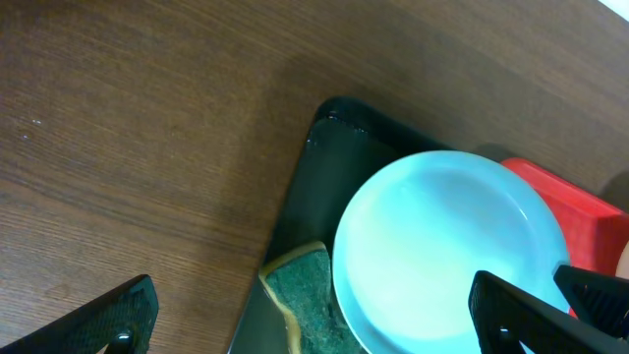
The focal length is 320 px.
The z-distance from the camera to the point at (51, 333) is 6.1cm.
The point at (581, 40) lies at roughly 38.5cm from the camera.
The distance between the lens and the point at (31, 318) is 21.1cm.
The point at (577, 241) is at a depth of 36.2cm.
The distance from the camera to the point at (130, 25) is 23.8cm.
The depth of the point at (147, 250) is 23.3cm.
Seen from the camera, the point at (208, 287) lies at a depth of 24.5cm.
